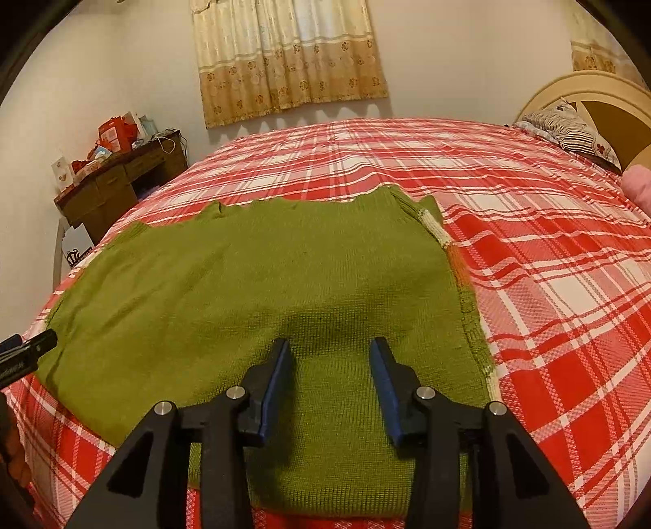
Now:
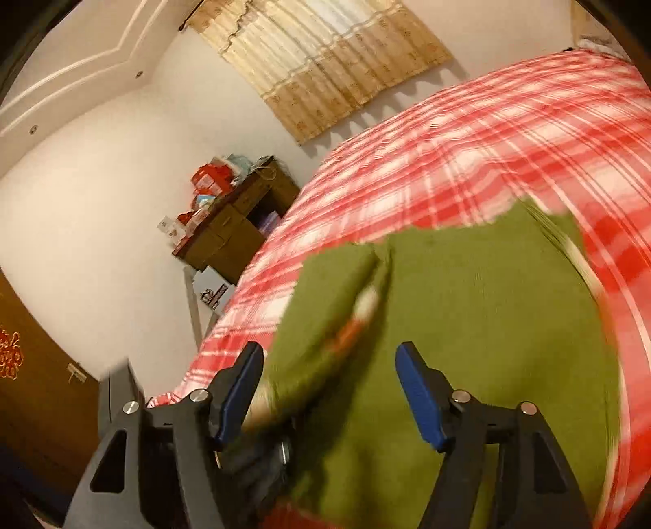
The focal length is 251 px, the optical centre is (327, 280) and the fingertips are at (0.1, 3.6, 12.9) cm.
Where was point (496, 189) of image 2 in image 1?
[370, 184]
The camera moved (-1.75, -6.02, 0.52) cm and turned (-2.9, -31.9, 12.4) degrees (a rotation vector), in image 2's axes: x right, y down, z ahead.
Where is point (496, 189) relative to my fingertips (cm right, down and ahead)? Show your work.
Match in image 1: (370, 184)
Lens distortion: too large to triangulate
Estimated depth ≈ 22.7 cm
Right of the camera ≈ 19.5 cm
Down from the camera ≈ -10.5 cm
Offset = (right, down, depth) − fingertips = (19.5, -10.5, 22.7) − (0.1, 3.6, 12.9) = (19.4, -14.1, 9.8) cm
Between the fingers? no
